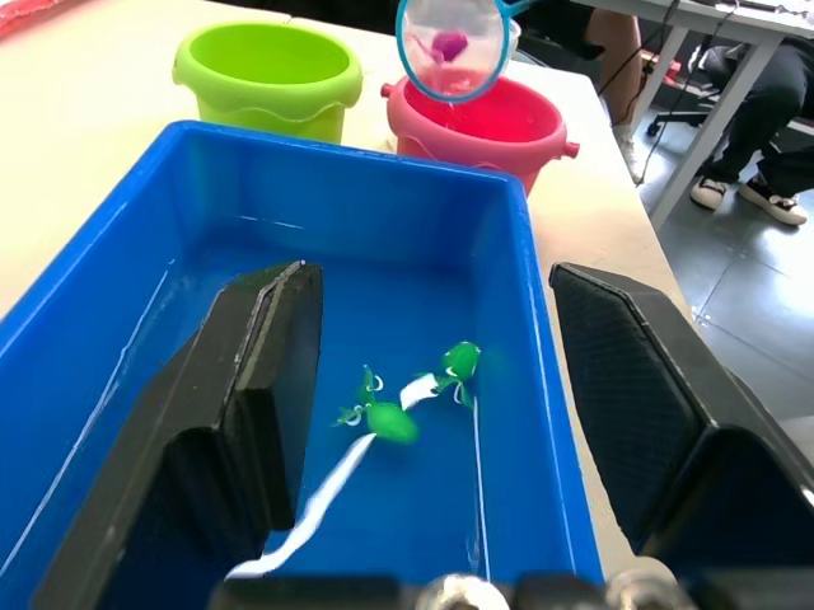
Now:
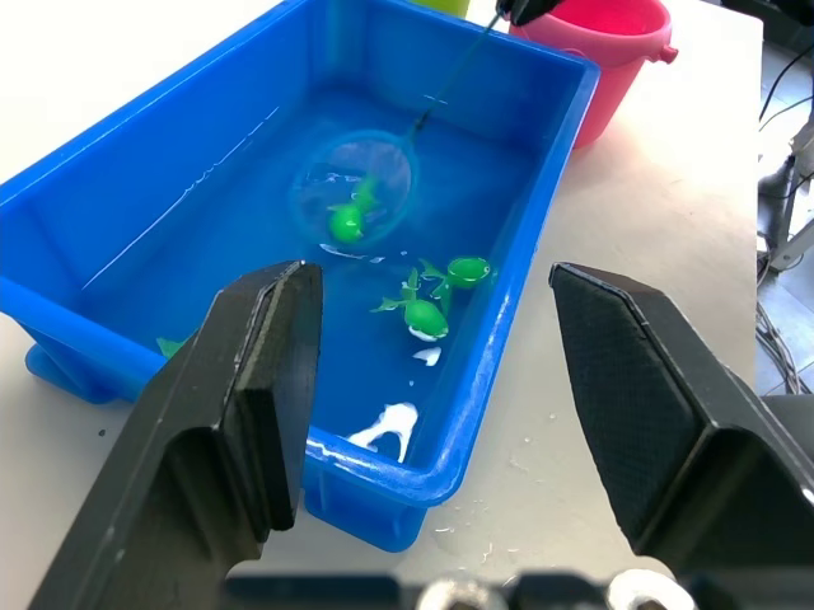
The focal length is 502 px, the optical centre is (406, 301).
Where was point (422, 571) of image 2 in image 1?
out of view
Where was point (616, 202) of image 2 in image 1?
hidden
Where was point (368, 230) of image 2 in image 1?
hidden
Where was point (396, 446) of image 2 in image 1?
out of view
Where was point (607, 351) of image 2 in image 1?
on the gripper
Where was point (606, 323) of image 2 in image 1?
on the gripper
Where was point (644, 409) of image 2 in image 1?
on the gripper
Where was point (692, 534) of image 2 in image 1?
on the gripper
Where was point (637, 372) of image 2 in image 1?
on the gripper
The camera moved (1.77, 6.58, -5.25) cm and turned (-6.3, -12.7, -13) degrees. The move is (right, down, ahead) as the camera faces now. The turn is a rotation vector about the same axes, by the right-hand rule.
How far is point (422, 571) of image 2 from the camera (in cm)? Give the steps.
In image 1: out of view, so can't triangulate
Estimated depth ≈ 18.7 cm
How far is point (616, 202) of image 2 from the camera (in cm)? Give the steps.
In image 1: hidden, so can't triangulate
Estimated depth ≈ 36.0 cm
